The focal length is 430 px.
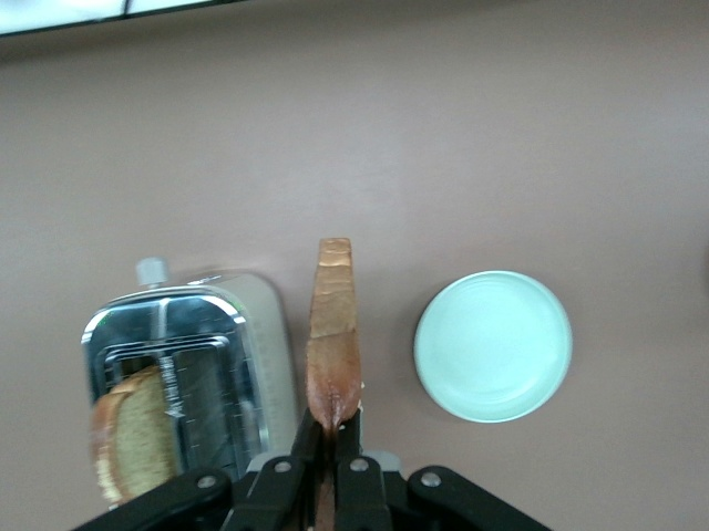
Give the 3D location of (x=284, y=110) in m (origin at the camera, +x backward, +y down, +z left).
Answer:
(-0.546, -0.205, 0.094)

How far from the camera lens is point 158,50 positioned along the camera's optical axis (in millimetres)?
538

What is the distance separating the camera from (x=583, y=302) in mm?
571

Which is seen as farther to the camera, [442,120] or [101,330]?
[442,120]

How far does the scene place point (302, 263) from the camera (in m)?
0.561

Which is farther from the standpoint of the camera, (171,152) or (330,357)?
(171,152)

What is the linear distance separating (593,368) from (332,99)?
19.62 inches

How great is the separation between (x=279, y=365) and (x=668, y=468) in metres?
0.552

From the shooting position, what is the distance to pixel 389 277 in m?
0.564

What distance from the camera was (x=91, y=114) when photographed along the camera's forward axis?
1.782 ft

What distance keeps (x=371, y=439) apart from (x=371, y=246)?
0.262 m

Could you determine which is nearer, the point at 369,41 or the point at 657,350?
the point at 369,41

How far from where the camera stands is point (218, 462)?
0.407 m

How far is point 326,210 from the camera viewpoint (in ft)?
1.826

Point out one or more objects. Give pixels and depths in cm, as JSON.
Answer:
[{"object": "bread slice", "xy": [334, 331], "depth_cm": 16.1}]

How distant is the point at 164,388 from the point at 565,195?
0.522m

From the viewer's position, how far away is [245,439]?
394mm

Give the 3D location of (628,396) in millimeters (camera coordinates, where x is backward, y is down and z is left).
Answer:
(-581, 173, -369)
